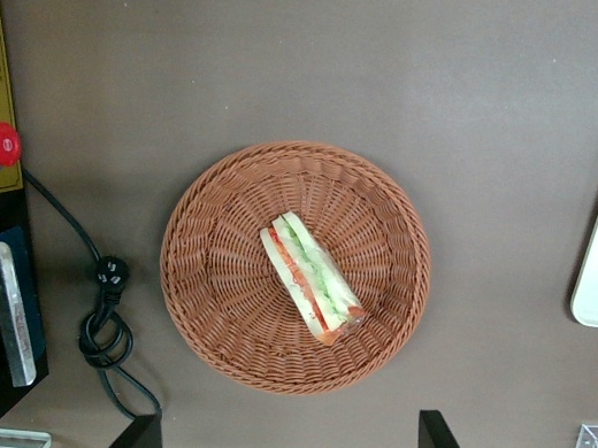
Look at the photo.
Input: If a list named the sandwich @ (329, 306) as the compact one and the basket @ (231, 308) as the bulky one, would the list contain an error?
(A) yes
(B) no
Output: (B)
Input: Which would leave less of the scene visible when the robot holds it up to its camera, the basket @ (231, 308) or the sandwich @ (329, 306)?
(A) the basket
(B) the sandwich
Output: (A)
